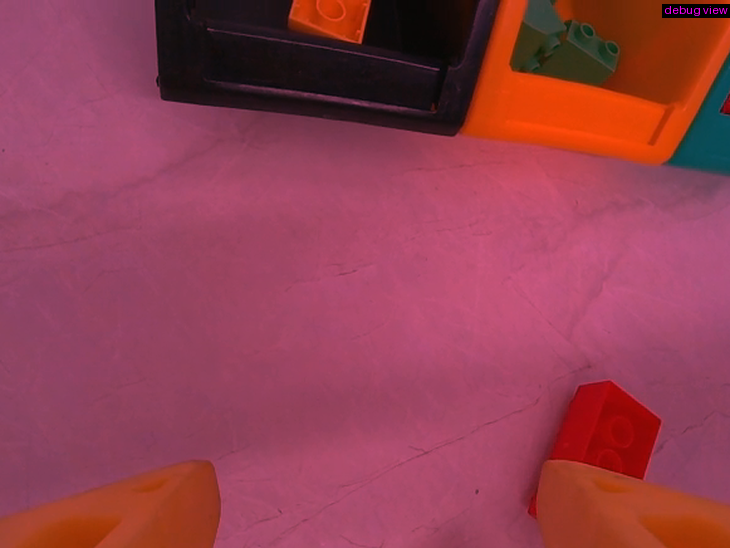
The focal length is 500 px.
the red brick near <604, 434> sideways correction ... Right 10 cm
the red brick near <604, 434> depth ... 20 cm
